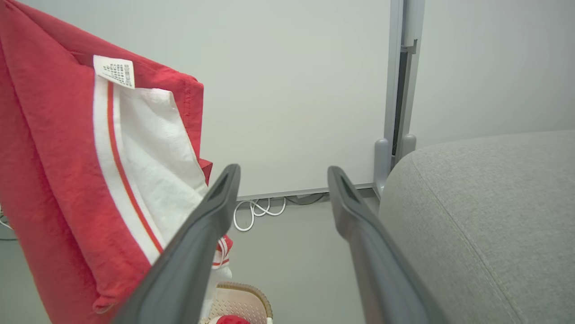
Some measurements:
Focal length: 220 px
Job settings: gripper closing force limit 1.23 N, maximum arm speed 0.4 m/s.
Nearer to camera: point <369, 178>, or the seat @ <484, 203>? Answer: seat @ <484, 203>
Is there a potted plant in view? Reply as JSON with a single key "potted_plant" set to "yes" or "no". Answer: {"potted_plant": "no"}
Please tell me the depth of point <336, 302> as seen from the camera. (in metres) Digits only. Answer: 0.508
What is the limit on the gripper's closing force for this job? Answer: 1.23 N
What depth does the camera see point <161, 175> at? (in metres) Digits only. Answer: 0.185
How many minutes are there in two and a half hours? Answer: There are 150 minutes in two and a half hours.
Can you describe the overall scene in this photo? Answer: A gripper with two dark grey fingers points toward a pale partition or panel above a grey floor. Red and white fabric hangs on the left, with a beige basket partly visible below it. A grey upholstered piece of furniture fills the right side, and a thin white cable lies near the base of the panel.
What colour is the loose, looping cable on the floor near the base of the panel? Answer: White
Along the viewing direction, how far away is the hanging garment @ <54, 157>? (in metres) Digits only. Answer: 0.139
